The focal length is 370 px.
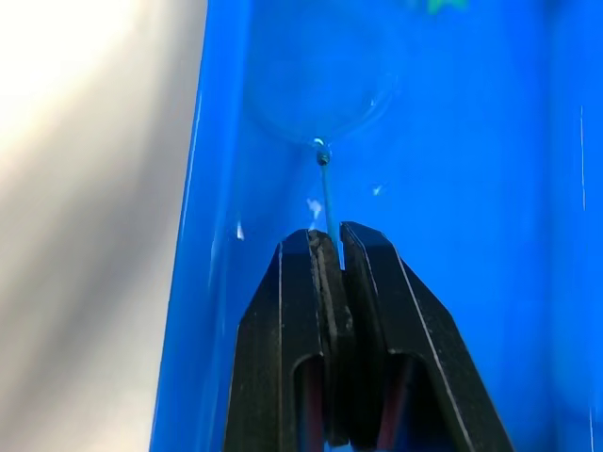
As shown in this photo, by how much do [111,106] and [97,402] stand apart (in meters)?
0.12

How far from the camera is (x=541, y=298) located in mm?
159

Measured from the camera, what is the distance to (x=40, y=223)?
14.4 centimetres

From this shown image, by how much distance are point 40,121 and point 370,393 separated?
6.40 inches

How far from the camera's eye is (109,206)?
0.15 meters

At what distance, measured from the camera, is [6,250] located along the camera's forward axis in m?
0.14

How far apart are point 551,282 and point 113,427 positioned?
0.19 metres

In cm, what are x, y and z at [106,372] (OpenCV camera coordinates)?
(-7.6, 5.8, 14.2)

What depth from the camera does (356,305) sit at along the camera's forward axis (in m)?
0.07

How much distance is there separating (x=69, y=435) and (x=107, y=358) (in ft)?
0.10

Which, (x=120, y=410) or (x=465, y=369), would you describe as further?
(x=120, y=410)

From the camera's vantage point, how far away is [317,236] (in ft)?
0.28

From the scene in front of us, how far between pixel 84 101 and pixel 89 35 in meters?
0.03

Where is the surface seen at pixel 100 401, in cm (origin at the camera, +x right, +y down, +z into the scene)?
(-7.8, 6.9, 14.0)

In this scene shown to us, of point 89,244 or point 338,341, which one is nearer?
point 338,341

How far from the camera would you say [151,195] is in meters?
0.15

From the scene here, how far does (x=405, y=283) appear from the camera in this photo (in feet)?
0.21

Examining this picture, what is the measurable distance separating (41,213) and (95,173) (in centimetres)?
2.5

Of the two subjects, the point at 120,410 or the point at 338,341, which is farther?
the point at 120,410

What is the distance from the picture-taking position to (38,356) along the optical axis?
138mm

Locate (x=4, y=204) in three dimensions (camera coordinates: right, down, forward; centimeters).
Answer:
(-11.6, -0.7, 14.2)
